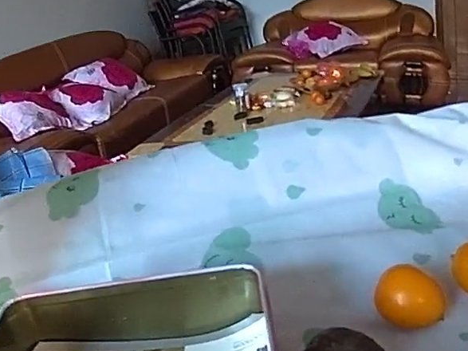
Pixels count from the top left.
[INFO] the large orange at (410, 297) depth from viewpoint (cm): 25.8
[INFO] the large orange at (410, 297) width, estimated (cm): 4.1
